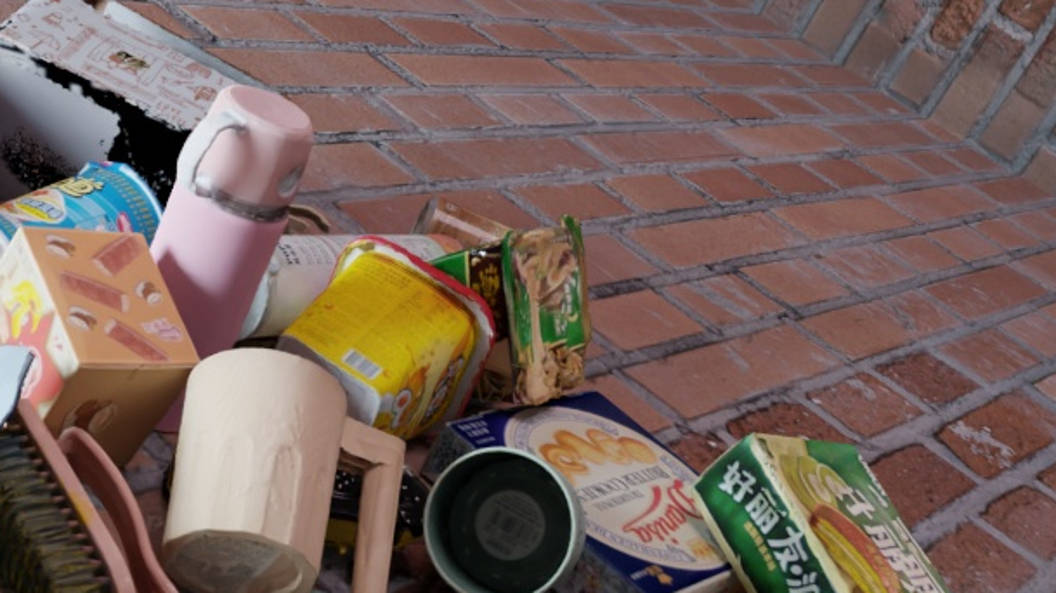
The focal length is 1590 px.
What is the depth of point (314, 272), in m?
1.069
